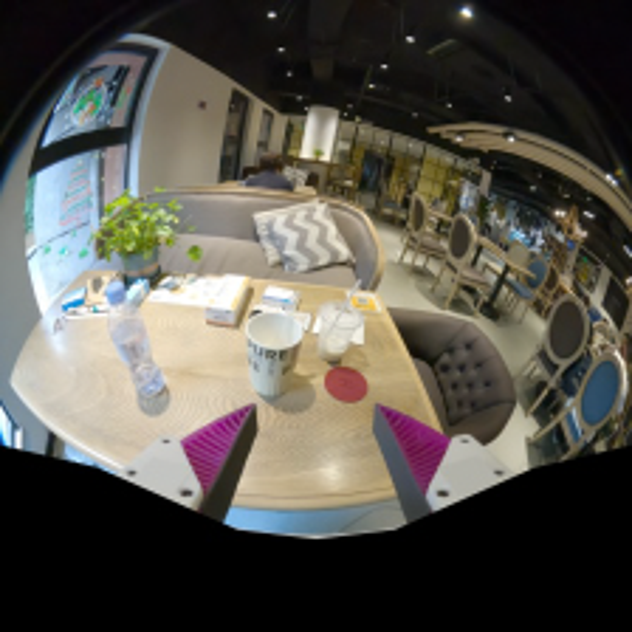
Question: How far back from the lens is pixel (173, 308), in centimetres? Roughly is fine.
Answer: About 56 centimetres.

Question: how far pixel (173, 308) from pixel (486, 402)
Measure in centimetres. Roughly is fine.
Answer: About 97 centimetres.

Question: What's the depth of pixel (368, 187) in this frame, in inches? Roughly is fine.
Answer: About 222 inches.

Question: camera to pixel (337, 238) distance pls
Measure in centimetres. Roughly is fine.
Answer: About 137 centimetres.

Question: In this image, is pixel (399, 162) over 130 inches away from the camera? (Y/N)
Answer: Y.

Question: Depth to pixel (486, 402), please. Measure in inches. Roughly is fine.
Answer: About 24 inches.

